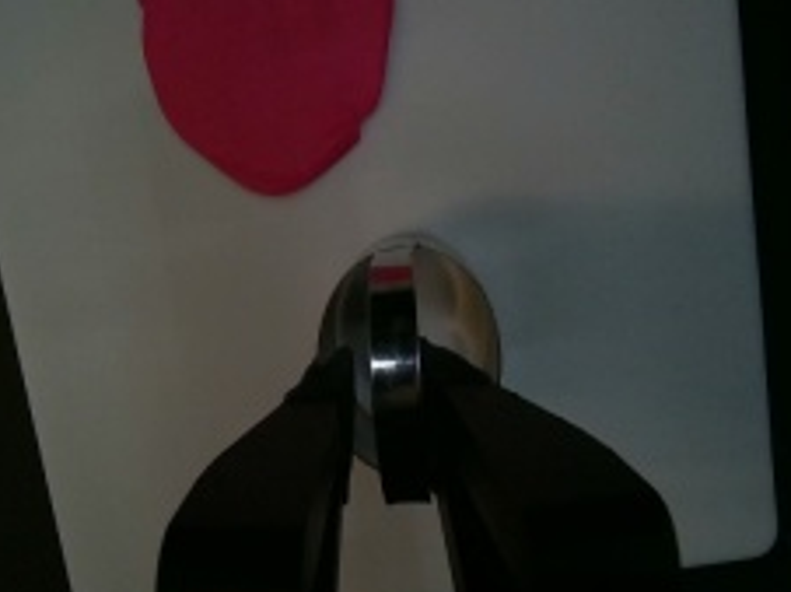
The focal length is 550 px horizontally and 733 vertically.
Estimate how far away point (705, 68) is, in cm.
18.3
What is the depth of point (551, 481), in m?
0.079
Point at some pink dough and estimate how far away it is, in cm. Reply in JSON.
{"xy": [271, 19], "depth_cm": 19.8}
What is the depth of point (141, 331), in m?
0.223
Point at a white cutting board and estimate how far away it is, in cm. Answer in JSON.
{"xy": [624, 71], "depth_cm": 18.7}
